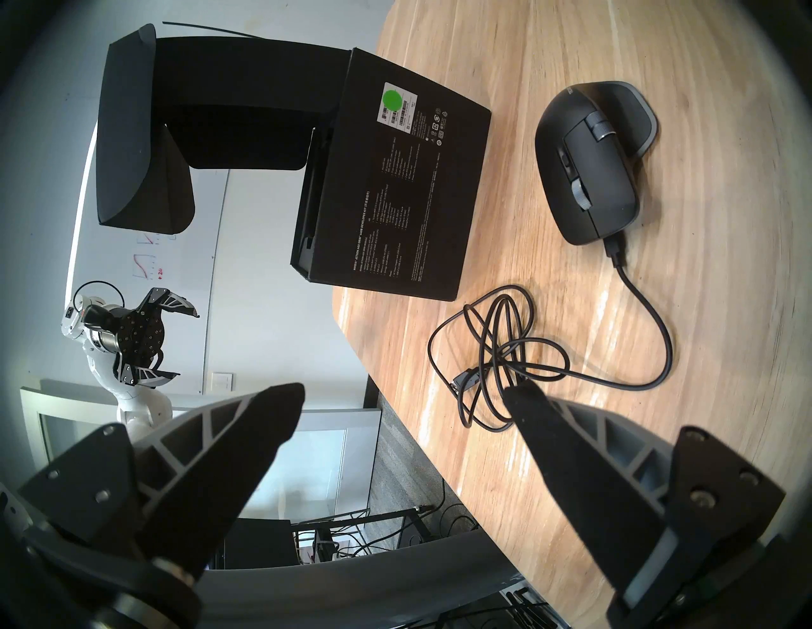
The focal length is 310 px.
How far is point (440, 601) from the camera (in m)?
0.397
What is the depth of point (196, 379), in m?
1.848
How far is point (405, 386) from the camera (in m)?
0.413
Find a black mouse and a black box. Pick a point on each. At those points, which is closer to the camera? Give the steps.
Black mouse: pixel (596, 127), depth ≈ 15.4 cm
Black box: pixel (393, 173), depth ≈ 27.5 cm
Comparison: 15.4 < 27.5
Answer: black mouse
